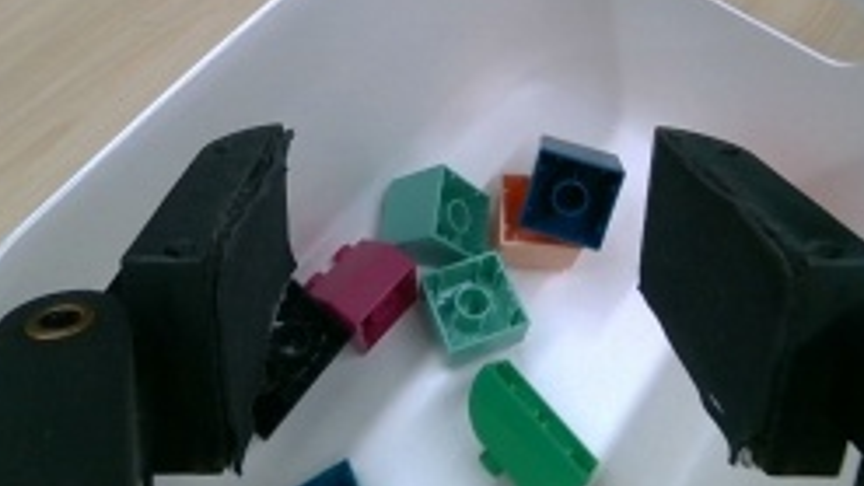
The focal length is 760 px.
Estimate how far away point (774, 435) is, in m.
0.075
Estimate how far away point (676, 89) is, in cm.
31.5
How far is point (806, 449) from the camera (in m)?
0.076
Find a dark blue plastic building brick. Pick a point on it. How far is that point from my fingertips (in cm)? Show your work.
Where the fingertips would meet: pixel (469, 201), depth ≈ 11.4 cm
Dark blue plastic building brick: pixel (578, 176), depth ≈ 27.6 cm
Ahead = object depth − fingertip depth = 27.6 − 11.4 = 16.2 cm
Right of the fingertips ≈ 5.3 cm
Down from the fingertips ≈ 0.2 cm
Straight-line distance = √(ahead² + right² + down²) = √(16.2² + 5.3² + 0.2²) = 17.0 cm
